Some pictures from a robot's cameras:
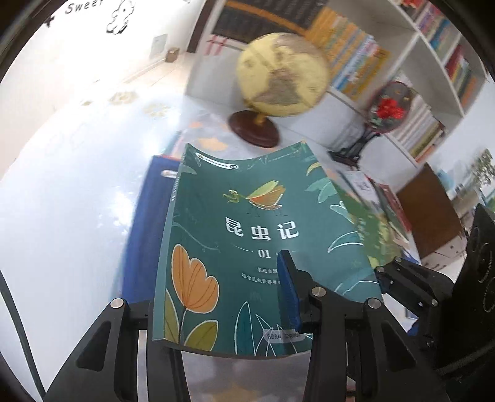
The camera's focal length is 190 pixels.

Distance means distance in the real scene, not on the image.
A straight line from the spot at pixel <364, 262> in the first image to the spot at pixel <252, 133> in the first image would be 345 millimetres long.
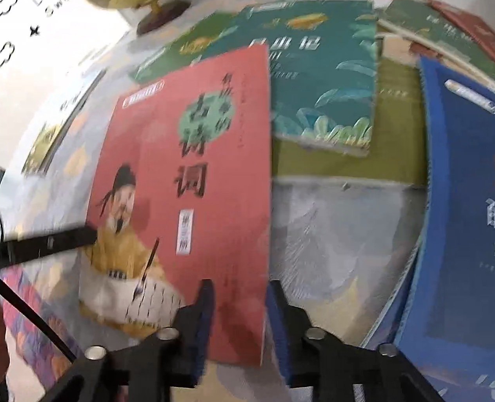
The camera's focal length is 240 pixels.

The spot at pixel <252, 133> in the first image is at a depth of 389 millimetres.
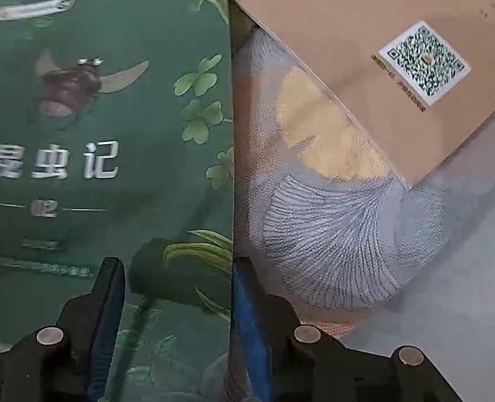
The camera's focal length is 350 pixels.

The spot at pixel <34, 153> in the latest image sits 122 millimetres from the camera.
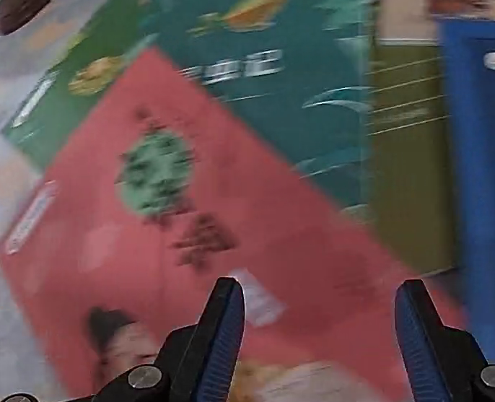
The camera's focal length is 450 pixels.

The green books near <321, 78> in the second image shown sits 147 millimetres from the camera.
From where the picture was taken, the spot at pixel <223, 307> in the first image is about 89 millimetres away.
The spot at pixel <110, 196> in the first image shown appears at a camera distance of 206 millimetres.
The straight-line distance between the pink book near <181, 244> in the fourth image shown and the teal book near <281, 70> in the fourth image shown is 99 millimetres.
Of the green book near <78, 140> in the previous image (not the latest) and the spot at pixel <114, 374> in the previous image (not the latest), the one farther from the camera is the green book near <78, 140> in the previous image (not the latest).
